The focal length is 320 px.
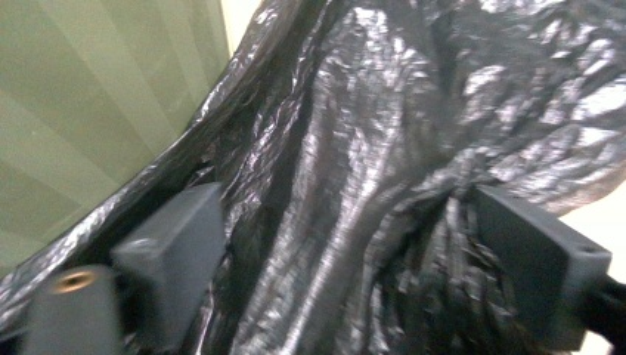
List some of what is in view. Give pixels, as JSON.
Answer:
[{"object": "black plastic bin bag", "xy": [412, 148]}]

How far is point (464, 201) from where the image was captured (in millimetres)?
88

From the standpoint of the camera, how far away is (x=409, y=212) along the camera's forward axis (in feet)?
0.290
